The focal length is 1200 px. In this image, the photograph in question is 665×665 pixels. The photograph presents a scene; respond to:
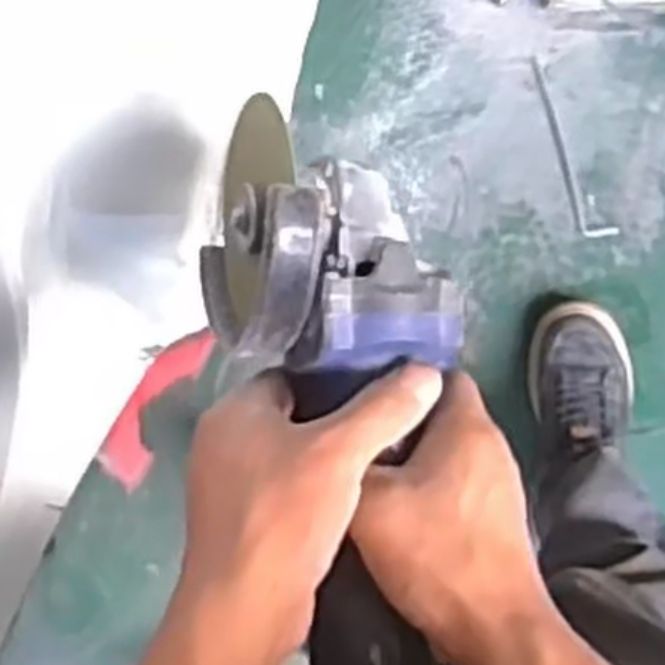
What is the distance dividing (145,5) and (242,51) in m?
0.06

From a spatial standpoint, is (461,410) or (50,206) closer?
(461,410)

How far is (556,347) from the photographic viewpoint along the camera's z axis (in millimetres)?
1278

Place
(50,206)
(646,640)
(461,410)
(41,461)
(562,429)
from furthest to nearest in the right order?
(562,429), (41,461), (646,640), (50,206), (461,410)

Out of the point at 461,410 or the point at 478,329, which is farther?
the point at 478,329

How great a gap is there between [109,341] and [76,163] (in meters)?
0.30

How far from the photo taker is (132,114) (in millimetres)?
556

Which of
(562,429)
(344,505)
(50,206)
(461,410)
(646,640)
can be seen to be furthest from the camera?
(562,429)

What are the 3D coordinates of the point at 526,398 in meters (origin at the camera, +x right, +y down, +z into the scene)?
(0.212, 0.072, 1.312)

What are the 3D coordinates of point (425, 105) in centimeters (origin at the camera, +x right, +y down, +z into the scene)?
(10.3, -25.3, 132.7)

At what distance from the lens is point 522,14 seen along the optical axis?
4.284ft

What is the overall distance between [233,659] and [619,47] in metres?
1.03

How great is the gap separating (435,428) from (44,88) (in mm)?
233

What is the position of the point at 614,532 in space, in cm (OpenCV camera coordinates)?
(25.7, 18.2, 109.4)

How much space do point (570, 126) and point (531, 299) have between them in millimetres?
196

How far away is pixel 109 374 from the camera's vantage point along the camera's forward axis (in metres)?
0.88

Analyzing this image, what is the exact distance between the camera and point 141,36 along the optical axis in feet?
1.72

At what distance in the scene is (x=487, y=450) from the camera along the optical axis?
0.50 meters

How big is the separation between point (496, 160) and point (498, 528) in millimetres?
892

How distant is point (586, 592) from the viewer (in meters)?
0.88

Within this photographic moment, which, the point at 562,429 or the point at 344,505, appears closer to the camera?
the point at 344,505

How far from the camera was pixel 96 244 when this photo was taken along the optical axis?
2.721ft

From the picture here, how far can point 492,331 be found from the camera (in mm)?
1322
